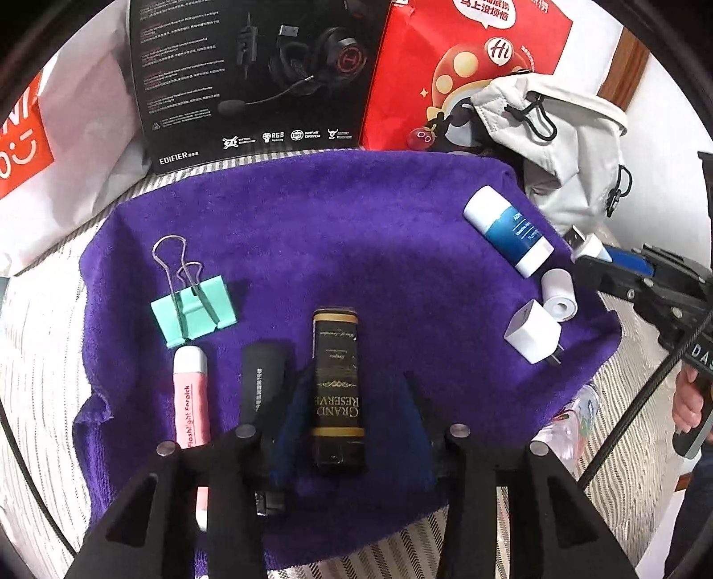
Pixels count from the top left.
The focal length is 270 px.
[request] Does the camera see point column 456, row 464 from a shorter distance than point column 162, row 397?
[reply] yes
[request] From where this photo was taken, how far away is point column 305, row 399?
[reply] Estimated at 10.4 centimeters.
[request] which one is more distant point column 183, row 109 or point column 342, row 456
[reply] Point column 183, row 109 is the more distant one.
